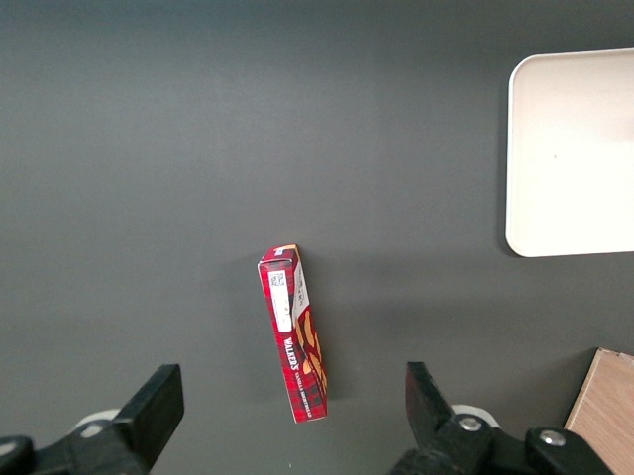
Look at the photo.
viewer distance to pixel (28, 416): 59.8 cm.
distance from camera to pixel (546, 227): 53.3 cm.
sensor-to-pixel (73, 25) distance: 49.9 cm.
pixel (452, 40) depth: 49.7 cm.
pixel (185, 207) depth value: 53.9 cm.
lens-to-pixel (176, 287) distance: 55.9 cm.
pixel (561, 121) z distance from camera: 50.9 cm.
